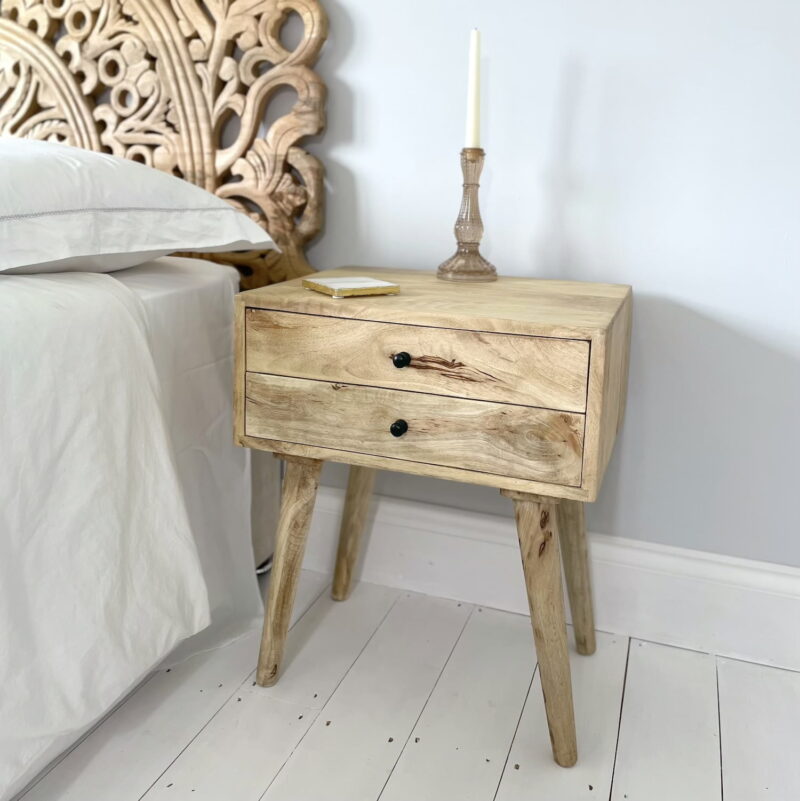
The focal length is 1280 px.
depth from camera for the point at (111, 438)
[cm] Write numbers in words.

one hundred fifty-one centimetres

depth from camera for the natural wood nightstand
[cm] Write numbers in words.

one hundred fifty-one centimetres

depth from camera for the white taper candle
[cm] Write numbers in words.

one hundred sixty-four centimetres

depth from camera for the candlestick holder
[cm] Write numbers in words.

one hundred seventy-one centimetres

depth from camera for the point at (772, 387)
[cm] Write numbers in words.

one hundred seventy-four centimetres

